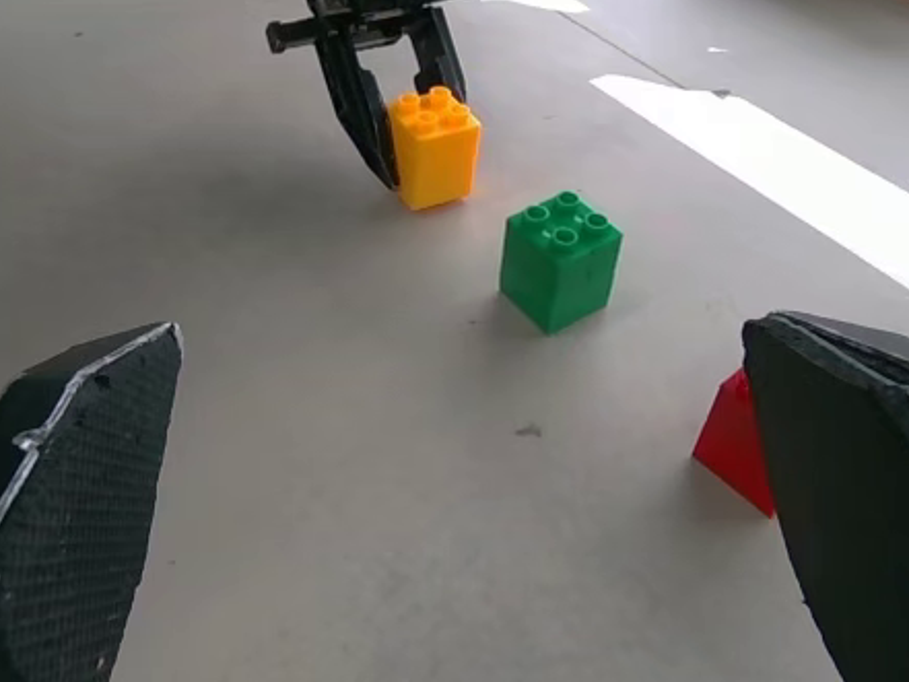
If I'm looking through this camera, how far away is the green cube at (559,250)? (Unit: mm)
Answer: 277 mm
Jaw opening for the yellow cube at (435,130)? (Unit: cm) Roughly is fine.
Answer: 3 cm
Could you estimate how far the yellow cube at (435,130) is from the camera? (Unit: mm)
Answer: 328 mm
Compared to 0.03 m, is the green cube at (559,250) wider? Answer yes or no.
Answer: Yes
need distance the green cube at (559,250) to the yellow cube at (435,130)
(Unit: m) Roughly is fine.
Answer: 0.08 m
